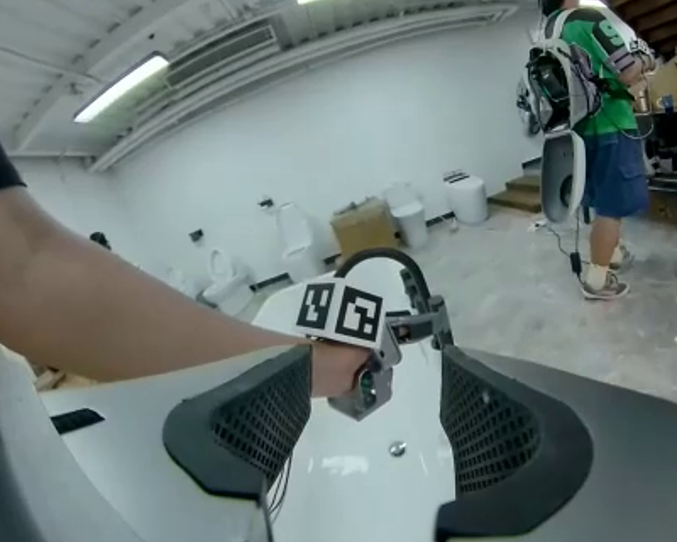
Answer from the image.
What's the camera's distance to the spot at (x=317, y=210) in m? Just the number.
3.26

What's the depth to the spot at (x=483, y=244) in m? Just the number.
2.17

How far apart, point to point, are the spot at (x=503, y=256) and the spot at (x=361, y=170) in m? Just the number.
2.00

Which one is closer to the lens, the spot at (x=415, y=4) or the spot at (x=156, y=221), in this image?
spot at (x=415, y=4)

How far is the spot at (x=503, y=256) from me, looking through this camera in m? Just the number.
1.84

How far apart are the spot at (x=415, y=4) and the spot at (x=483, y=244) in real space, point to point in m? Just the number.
3.11

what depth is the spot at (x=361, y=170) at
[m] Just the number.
3.05

